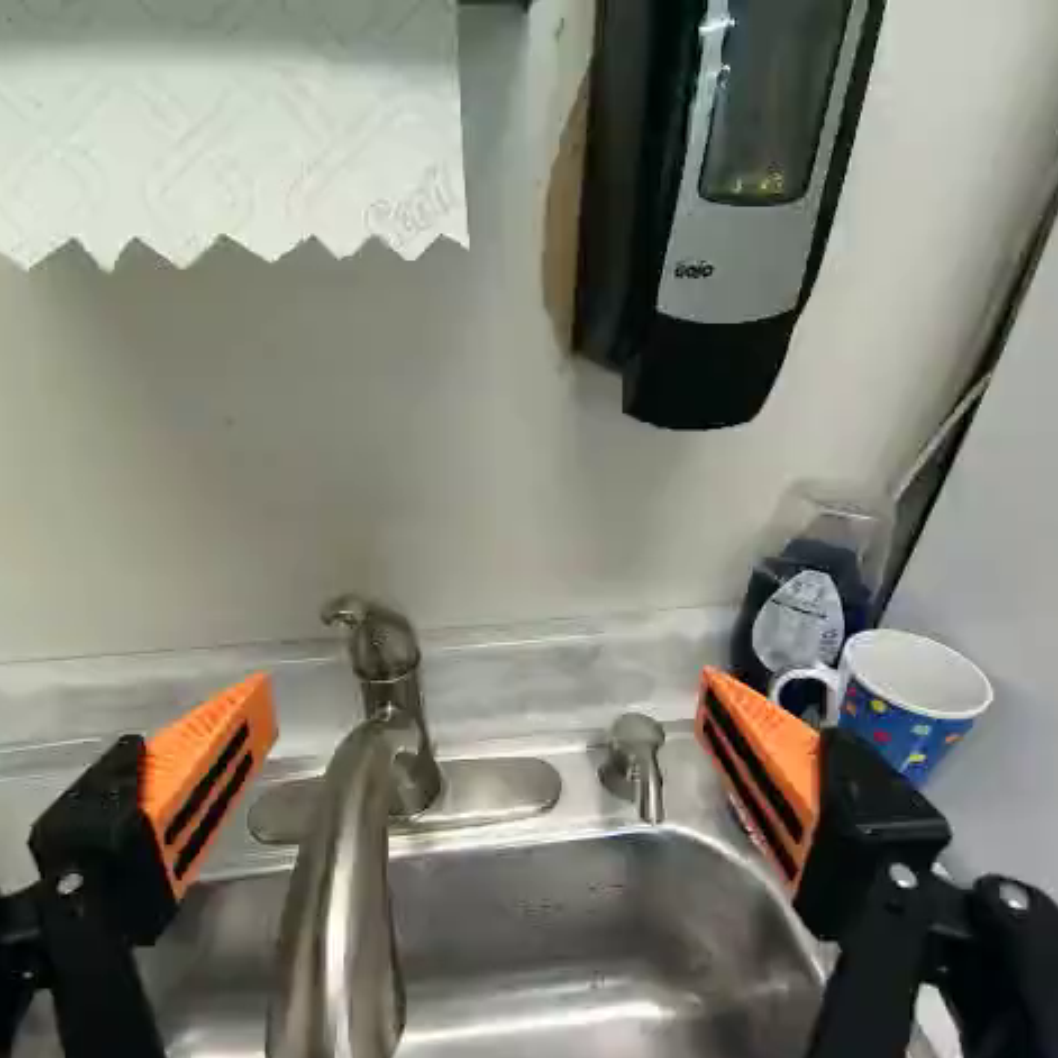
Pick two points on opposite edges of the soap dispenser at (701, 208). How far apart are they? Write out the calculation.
Real size ~ 13.1 cm
Edges: (582, 200), (831, 218)
Apparent size = sqrt((831 - 582)**2 + (218 - 200)**2) = 250 px
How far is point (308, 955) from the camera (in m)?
0.192
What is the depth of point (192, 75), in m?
0.144
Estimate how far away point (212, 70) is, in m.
0.144
